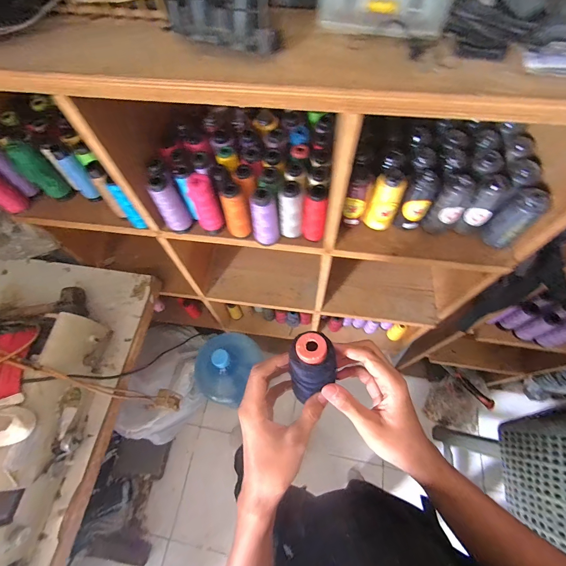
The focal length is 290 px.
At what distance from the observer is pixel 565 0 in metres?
0.275

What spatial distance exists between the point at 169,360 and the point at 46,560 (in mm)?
650

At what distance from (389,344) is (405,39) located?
971 millimetres

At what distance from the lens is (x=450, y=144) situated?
49.8 centimetres

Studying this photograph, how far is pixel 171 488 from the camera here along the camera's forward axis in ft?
3.903

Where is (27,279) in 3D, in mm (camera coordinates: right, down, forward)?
(-732, -9, 836)

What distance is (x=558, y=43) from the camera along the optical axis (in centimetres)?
27.4

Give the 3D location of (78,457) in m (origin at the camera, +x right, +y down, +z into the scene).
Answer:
(-0.458, 0.390, 0.652)

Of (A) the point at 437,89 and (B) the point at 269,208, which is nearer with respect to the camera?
(A) the point at 437,89

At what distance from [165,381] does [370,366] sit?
3.176 feet

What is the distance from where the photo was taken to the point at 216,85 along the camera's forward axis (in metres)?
0.310

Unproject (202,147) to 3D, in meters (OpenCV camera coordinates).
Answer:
(-0.143, -0.239, 0.516)

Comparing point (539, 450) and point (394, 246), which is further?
point (539, 450)

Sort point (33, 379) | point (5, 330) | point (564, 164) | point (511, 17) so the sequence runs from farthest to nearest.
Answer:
point (5, 330) → point (33, 379) → point (564, 164) → point (511, 17)

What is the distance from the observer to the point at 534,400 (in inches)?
49.08

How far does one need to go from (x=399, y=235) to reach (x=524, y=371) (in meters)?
0.846

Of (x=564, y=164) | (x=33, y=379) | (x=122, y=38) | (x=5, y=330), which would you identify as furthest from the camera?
(x=5, y=330)

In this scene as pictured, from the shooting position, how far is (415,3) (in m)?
0.288

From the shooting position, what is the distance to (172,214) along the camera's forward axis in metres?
0.521

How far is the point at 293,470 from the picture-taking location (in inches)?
11.12

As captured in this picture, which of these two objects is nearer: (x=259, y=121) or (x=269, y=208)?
(x=269, y=208)

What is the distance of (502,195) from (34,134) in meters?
0.815

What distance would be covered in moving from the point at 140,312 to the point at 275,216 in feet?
1.650
